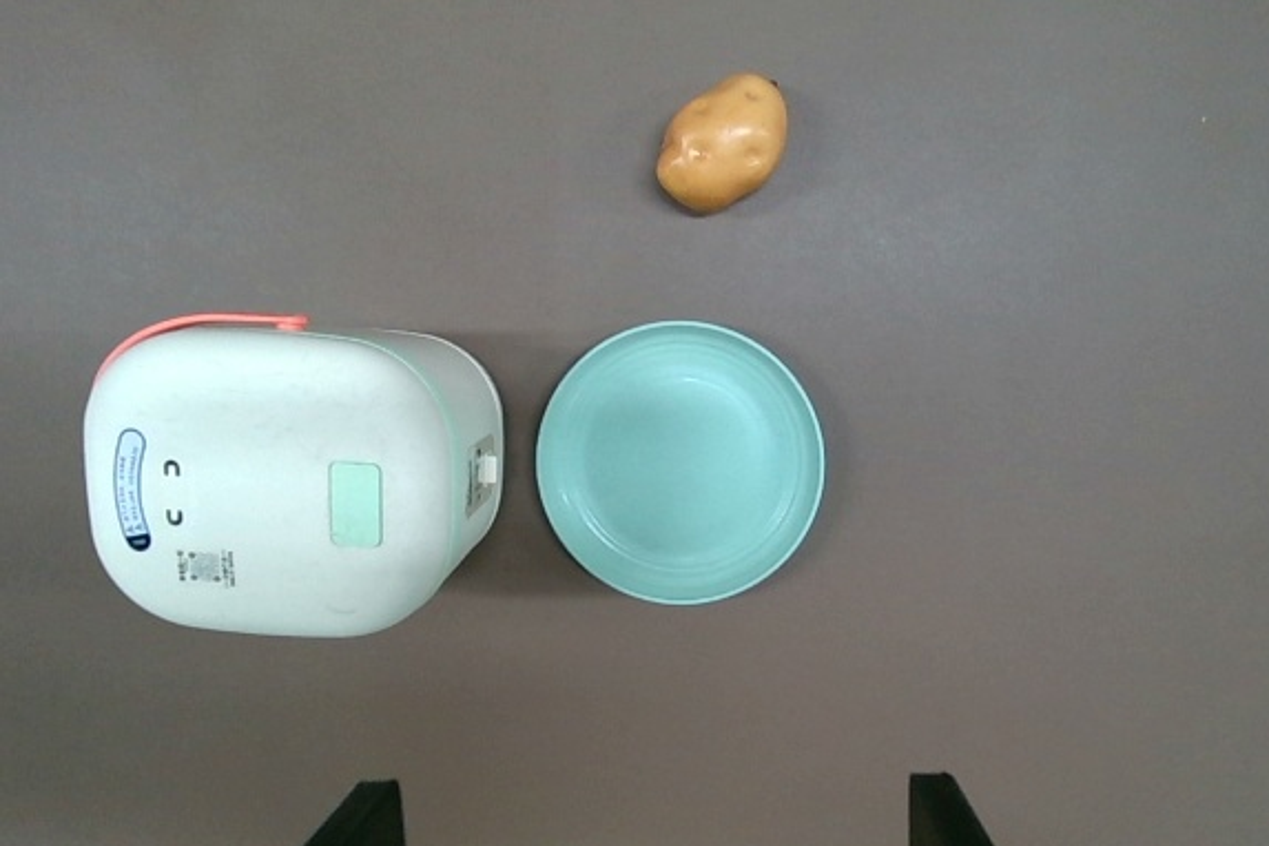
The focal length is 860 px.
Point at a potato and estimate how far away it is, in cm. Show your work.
Location: (720, 151)
Edges: (663, 185), (785, 104)
Size in the image = sqrt((785 - 663)**2 + (185 - 104)**2) = 146 px
Real size ~ 9.0 cm
Depth = focal length * real size / size in the image = 860 * 9.0 / 146 = 53.0 cm
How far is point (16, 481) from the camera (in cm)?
62.1
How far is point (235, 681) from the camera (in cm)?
64.9
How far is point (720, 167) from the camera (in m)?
0.523
